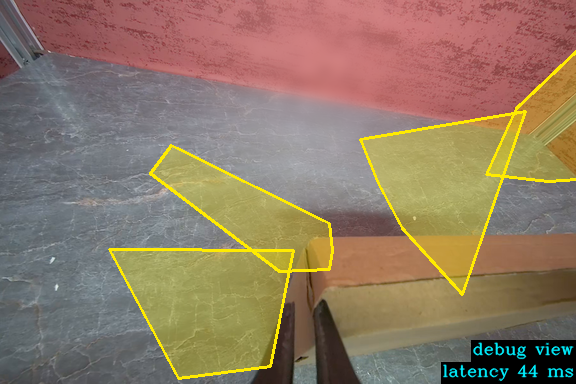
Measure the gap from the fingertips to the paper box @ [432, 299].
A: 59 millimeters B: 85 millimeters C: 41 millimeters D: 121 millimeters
A
